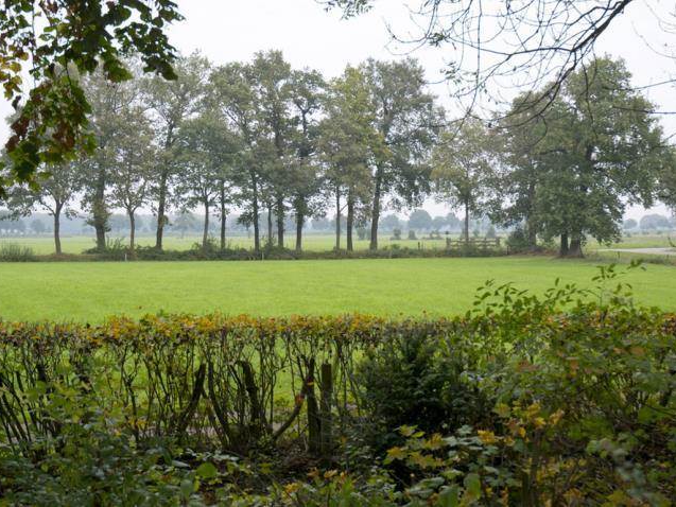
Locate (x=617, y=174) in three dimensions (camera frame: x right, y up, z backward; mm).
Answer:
(17632, 4996, -37678)

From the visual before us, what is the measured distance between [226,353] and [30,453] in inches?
66.3

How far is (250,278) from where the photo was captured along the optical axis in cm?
2502

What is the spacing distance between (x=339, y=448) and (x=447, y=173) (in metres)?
42.1

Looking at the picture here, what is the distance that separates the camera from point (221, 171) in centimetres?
4510

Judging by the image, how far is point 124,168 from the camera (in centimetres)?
4267

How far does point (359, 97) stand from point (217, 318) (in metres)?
42.6

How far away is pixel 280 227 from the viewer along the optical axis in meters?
47.5

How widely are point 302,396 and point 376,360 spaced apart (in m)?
0.75

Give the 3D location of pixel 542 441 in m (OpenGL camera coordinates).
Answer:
(0.95, -0.87, -2.75)

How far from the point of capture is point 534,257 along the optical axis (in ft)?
143

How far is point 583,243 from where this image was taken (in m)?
40.2

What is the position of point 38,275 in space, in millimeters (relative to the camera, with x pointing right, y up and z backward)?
(-13613, -989, -26772)

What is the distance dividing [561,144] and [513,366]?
38920mm

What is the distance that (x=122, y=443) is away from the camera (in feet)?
9.19

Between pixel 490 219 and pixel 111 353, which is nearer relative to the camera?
pixel 111 353

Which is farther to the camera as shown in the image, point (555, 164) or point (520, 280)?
point (555, 164)

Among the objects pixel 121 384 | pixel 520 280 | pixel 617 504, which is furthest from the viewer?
pixel 520 280

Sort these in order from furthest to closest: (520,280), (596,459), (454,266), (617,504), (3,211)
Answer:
(3,211) → (454,266) → (520,280) → (596,459) → (617,504)

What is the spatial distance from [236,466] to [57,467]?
1256 mm

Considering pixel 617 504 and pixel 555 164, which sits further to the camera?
pixel 555 164

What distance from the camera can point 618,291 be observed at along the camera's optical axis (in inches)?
155

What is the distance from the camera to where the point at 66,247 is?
65164 mm
